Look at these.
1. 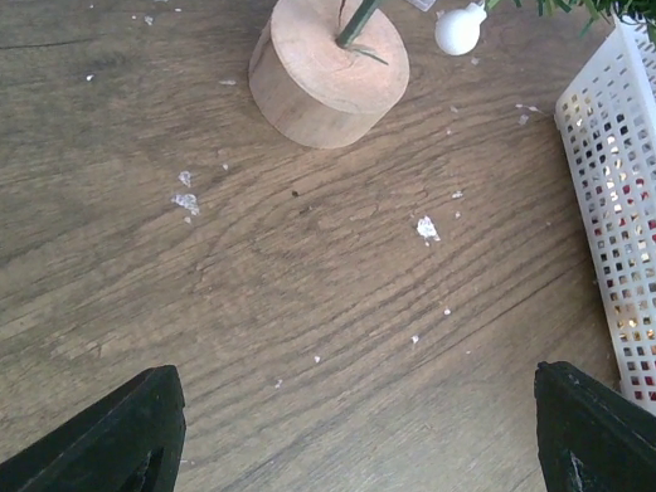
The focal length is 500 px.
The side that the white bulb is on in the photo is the right.
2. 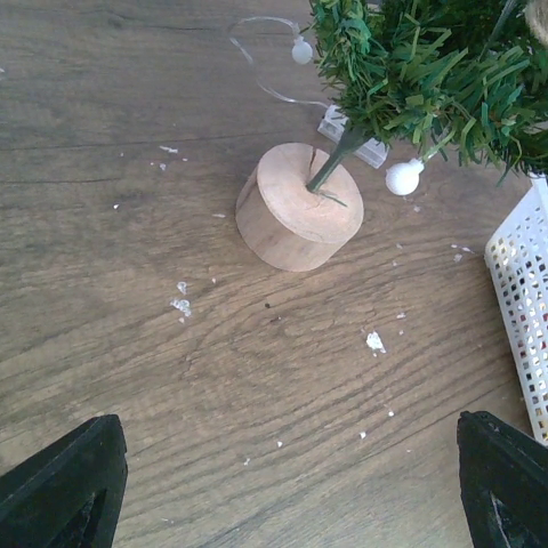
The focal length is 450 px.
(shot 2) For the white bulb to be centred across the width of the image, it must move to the left.
